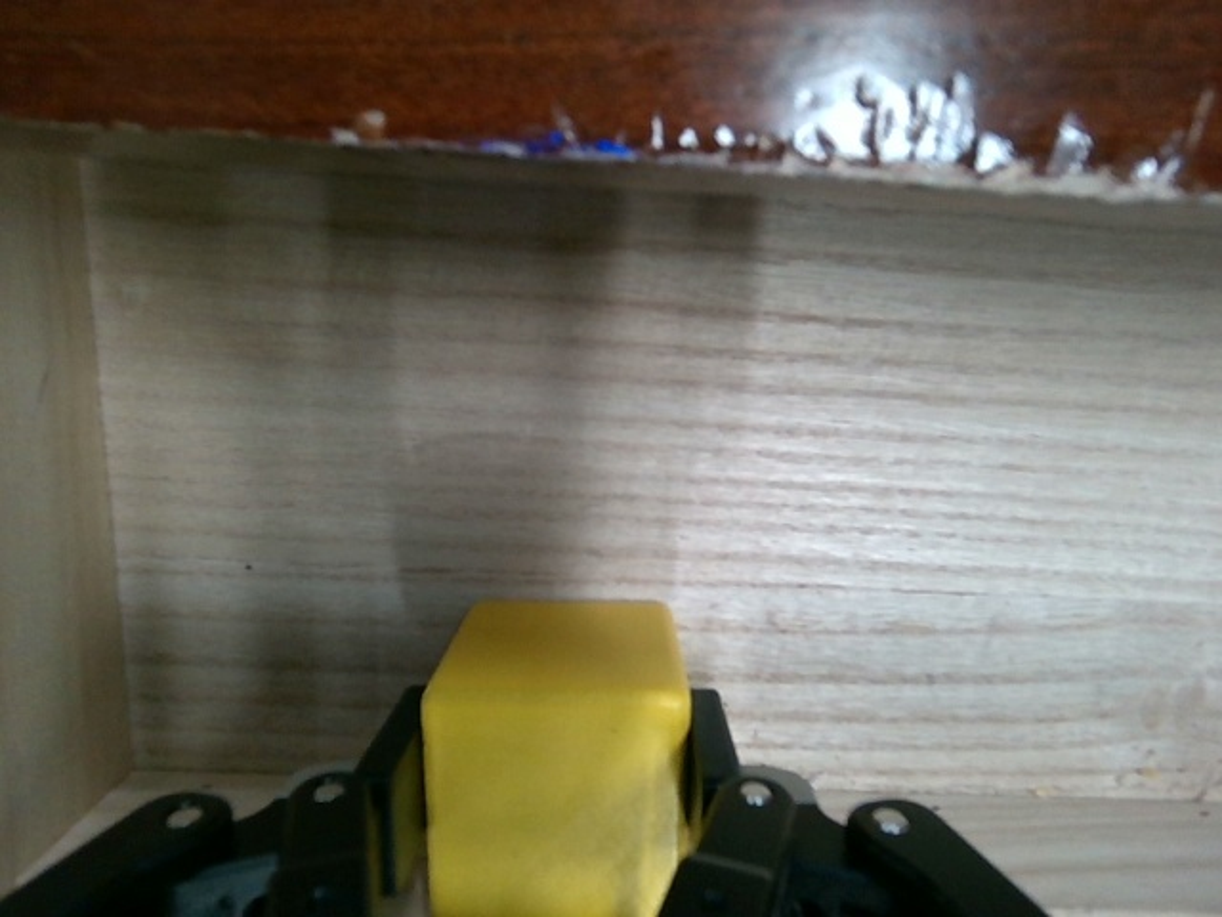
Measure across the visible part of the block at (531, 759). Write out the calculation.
Real size ≈ 4.7 cm
Endpoints: (424, 759), (682, 759)
Size in the image = 682 - 424 = 258 px
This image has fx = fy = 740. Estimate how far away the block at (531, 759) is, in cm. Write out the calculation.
Depth = focal length * real size / size in the image = 740 * 4.7 / 258 = 13.5 cm
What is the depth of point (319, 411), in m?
0.171
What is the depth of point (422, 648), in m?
0.181
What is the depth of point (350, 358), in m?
0.169
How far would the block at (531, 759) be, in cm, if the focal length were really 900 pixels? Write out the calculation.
Depth = focal length * real size / size in the image = 900 * 4.7 / 258 = 16.4 cm
